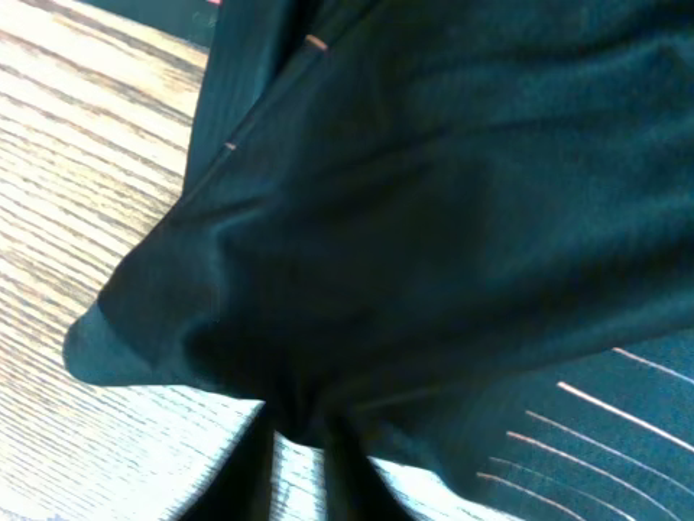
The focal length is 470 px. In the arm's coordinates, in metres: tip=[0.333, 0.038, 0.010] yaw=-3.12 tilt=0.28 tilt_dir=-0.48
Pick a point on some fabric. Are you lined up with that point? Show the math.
Fabric: pixel (466, 216)
Where the gripper would land: (314, 387)
Offset right in the picture ≈ 0.029 m
Offset up in the picture ≈ 0.042 m
Picture right, in the arm's axes = (cos(yaw), sin(yaw)) = (cos(-3.12), sin(-3.12)) = (-1.000, -0.022)
Picture up, in the arm's axes = (-sin(yaw), cos(yaw)) = (0.022, -1.000)
Move = offset right × picture right + offset up × picture up = 0.029 × (-1.000, -0.022) + 0.042 × (0.022, -1.000) = (-0.028, -0.043) m
Target = tip + move = (0.333, 0.038) + (-0.028, -0.043) = (0.305, -0.005) m
Length of the move = √((-0.028)² + (-0.043)²) = 0.051 m
Lined up (within 0.02 m)? 0.051 ≥ 0.02, so no
